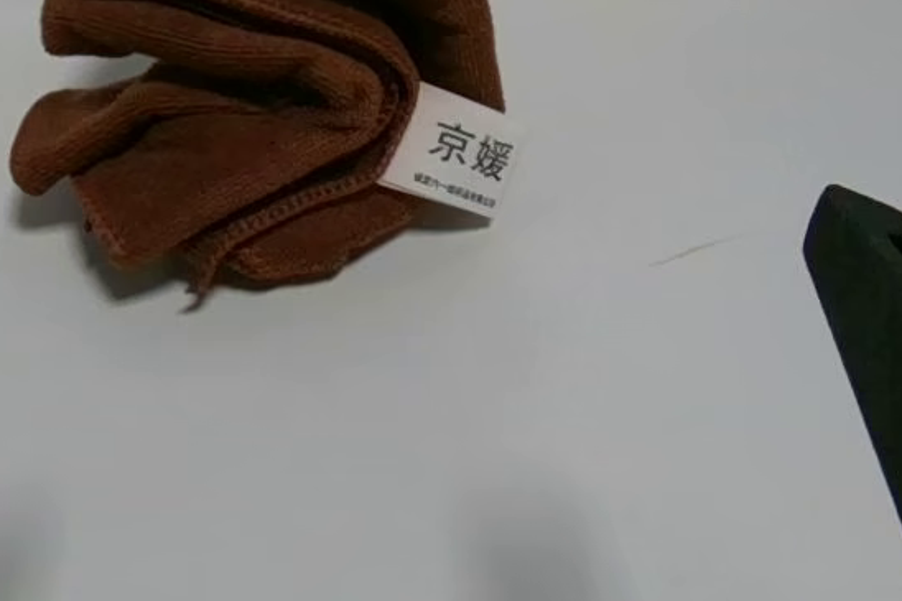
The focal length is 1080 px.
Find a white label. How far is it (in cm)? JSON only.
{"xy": [455, 152], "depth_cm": 26.5}
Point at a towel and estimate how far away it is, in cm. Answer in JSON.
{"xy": [260, 40], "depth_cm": 24.5}
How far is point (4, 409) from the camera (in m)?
0.238
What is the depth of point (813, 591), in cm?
19.7
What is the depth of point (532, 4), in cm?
36.8
